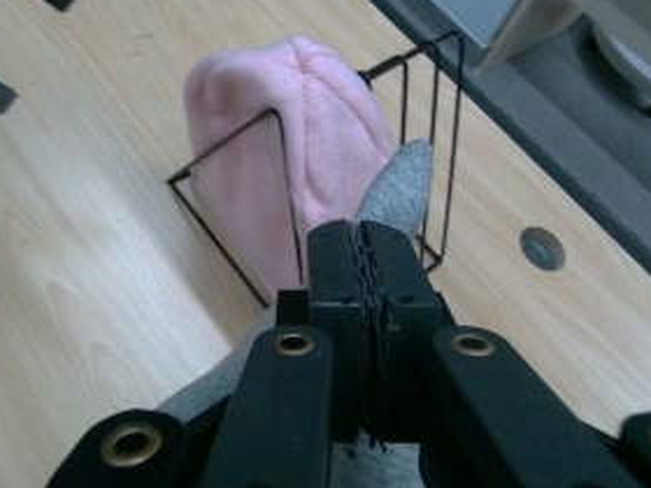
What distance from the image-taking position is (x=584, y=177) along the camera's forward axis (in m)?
1.469

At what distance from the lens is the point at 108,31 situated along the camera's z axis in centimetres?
48.2

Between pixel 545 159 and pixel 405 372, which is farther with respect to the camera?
pixel 545 159

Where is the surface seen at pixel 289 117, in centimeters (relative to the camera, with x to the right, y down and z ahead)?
(-1.8, -6.3, 24.9)

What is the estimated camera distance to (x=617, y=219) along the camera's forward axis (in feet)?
4.656

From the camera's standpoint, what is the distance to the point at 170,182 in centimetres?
41.7

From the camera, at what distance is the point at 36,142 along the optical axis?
0.405m

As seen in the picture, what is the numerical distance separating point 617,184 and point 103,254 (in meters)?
1.522

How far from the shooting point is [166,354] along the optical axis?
0.353m

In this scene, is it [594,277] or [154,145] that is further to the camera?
[594,277]

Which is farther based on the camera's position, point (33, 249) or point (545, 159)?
point (545, 159)

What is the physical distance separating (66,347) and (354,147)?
0.238m

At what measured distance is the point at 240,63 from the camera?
25.4 centimetres

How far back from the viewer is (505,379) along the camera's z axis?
63mm

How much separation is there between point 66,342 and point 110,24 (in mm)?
324

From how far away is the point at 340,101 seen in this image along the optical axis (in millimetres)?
254

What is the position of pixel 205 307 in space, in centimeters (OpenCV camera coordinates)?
(-9.0, 4.8, 37.7)

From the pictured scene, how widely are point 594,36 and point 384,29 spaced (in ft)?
5.306

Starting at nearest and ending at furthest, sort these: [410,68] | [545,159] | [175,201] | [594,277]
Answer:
[175,201]
[594,277]
[410,68]
[545,159]

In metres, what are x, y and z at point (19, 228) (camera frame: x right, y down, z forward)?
(-0.227, -0.011, 0.367)

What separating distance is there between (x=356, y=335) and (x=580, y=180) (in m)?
1.572

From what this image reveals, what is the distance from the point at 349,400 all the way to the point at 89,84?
458 mm

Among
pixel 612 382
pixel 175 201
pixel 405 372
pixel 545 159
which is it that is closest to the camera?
pixel 405 372
